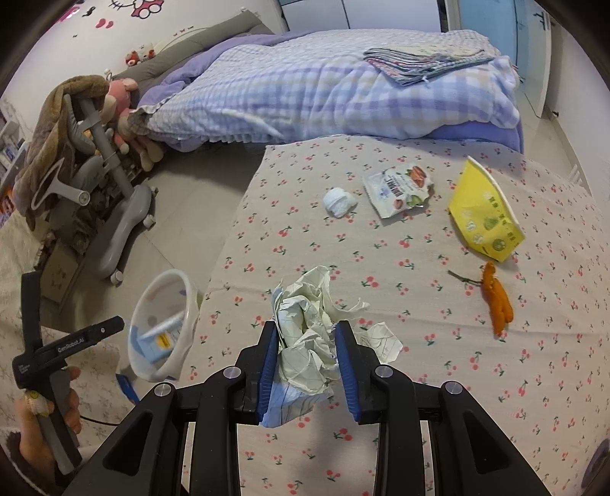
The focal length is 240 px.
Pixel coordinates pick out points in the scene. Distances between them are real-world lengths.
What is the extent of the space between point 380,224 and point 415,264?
67mm

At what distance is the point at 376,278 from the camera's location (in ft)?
0.796

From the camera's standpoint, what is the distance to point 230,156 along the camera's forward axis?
1056 mm

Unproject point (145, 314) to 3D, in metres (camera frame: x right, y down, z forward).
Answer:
(-0.301, 0.086, 0.358)

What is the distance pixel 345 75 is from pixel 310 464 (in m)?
0.607

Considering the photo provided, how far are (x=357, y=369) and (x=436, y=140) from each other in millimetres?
409

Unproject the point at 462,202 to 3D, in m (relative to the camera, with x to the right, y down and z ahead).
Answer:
(0.180, -0.077, 0.222)

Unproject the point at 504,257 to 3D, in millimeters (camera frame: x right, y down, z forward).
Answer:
(222, -12, 195)

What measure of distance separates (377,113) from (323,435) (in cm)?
44.1

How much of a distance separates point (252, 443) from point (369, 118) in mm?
482

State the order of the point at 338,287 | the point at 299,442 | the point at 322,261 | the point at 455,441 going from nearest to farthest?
the point at 455,441
the point at 299,442
the point at 338,287
the point at 322,261

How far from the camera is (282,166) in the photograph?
0.388 metres

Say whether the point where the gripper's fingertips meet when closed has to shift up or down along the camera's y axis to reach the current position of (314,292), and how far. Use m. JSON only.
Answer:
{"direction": "up", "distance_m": 0.023}

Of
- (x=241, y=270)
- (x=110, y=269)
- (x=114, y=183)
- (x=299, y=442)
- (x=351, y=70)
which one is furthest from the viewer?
(x=114, y=183)

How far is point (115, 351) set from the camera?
0.515 meters

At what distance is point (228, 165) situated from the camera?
101.8cm

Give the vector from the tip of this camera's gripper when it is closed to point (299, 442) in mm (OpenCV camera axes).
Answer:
(-8, 129, 50)

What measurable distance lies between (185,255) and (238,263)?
61.2 centimetres

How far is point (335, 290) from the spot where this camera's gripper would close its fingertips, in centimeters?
12.2

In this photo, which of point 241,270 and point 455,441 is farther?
point 241,270

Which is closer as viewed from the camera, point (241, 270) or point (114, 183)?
point (241, 270)

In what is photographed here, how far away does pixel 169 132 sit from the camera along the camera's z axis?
849 millimetres

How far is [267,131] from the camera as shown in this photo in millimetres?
528

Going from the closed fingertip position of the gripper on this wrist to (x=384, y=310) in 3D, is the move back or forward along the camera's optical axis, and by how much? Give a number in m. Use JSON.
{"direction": "forward", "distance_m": 0.095}

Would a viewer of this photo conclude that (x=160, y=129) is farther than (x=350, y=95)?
Yes

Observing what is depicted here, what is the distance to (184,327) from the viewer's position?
265 mm

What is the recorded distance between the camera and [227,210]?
85.2cm
